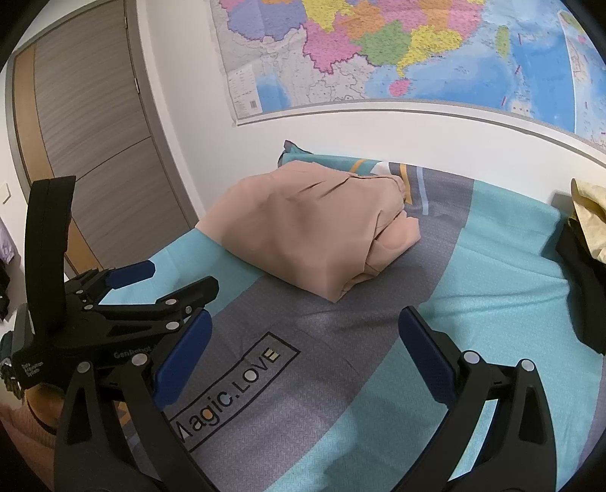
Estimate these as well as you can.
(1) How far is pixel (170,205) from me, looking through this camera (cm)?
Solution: The camera is 119.6 centimeters from pixel (170,205).
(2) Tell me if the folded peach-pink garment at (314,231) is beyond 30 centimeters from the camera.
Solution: No
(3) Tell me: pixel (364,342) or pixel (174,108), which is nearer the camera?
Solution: pixel (364,342)
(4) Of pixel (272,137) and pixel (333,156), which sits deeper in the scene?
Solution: Pixel (272,137) is deeper.
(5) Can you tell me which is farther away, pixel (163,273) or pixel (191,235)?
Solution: Pixel (191,235) is the farther one.
